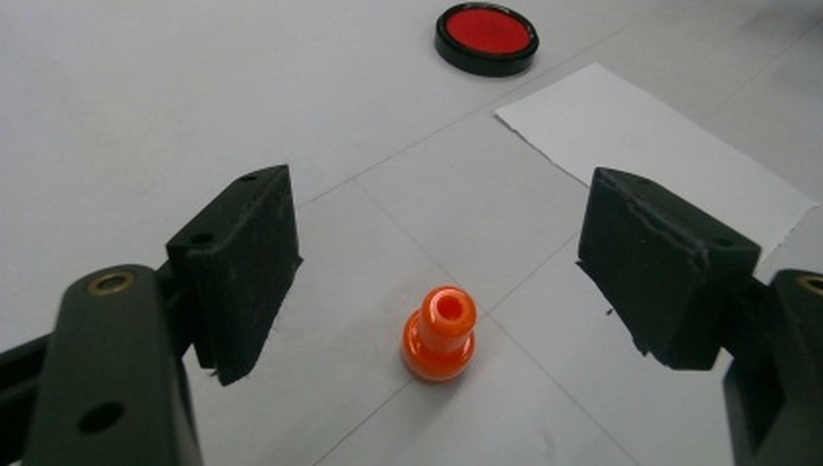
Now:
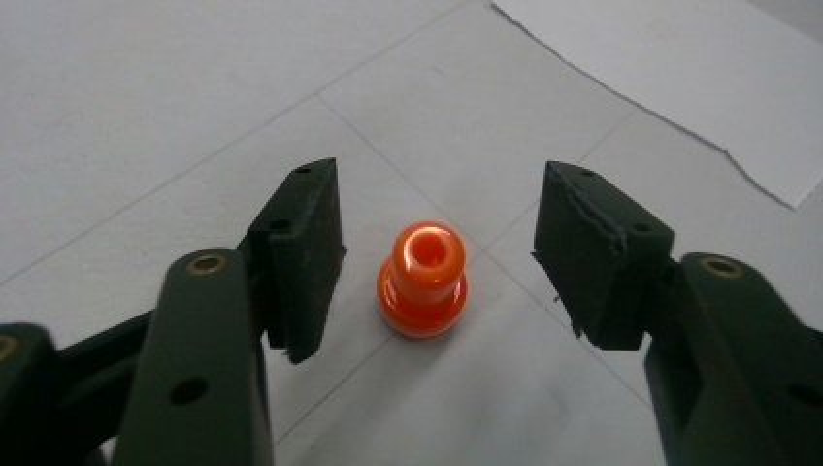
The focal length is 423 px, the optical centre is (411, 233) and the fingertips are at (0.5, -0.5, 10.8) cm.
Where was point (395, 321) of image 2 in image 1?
[415, 365]
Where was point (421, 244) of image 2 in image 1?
[443, 302]
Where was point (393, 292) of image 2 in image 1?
[417, 340]
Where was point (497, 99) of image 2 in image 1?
[499, 191]
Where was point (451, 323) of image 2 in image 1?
[461, 370]
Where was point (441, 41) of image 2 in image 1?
[454, 142]
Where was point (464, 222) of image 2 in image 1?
[472, 289]
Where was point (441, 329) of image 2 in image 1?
[453, 374]
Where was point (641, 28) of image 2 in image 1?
[615, 139]
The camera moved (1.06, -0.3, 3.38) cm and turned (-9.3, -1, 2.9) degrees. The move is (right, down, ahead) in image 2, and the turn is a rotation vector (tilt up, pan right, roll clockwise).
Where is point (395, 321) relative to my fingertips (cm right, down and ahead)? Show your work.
In image 1: (415, 365)
Lens distortion: small
Corrected for the turn = (415, 365) rotated by (9.3, 1, -2.9) degrees = (427, 292)
Parallax in x = 427 - 395 = 32 px
Pixels from centre = 427 - 411 = 16 px
Depth = (focal length × move right - pixels from centre × move ahead) / parallax = (423 × 1.06 - 16 × 3.38) / 32 = (448.38 - 54.08) / 32 = 394.3 / 32 = 12.3 cm
Right of the camera = (x - centre x) × depth / focal length = (395 - 411) × 12.3 / 423 = -0.5 cm
Down from the camera = (y - centre y) × depth / focal length = (321 - 233) × 12.3 / 423 = 2.6 cm
Offset = (right, down, depth) - fingertips = (-0.5, 2.6, 12.3) - (0.5, -0.5, 10.8) = (-1.0, 3.1, 1.5) cm
Between the fingers? no
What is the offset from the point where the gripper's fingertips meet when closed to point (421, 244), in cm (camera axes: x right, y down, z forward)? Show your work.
In image 1: (443, 302)
Lens distortion: small
Corrected for the turn = (443, 302) rotated by (9.3, 1, -2.9) degrees = (452, 231)
Parallax in x = 452 - 421 = 31 px
Pixels from centre = 452 - 411 = 41 px
Depth = (focal length × move right - pixels from centre × move ahead) / parallax = (423 × 1.06 - 41 × 3.38) / 31 = (448.38 - 138.58) / 31 = 309.8 / 31 = 10.0 cm
Right of the camera = (x - centre x) × depth / focal length = (421 - 411) × 10.0 / 423 = 0.2 cm
Down from the camera = (y - centre y) × depth / focal length = (244 - 233) × 10.0 / 423 = 0.3 cm
Offset = (right, down, depth) - fingertips = (0.2, 0.3, 10.0) - (0.5, -0.5, 10.8) = (-0.3, 0.8, -0.8) cm
Between the fingers? yes
